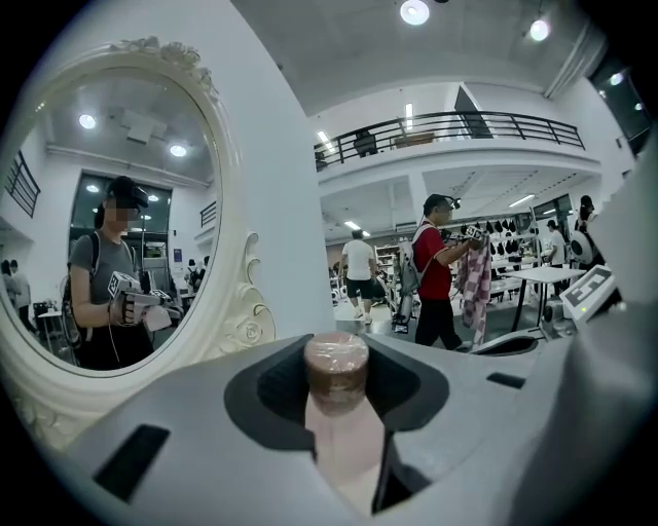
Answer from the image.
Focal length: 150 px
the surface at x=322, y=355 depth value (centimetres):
8
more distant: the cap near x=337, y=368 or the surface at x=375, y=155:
surface at x=375, y=155
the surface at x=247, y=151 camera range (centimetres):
35
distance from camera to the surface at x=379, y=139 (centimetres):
253
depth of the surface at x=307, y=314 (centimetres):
57
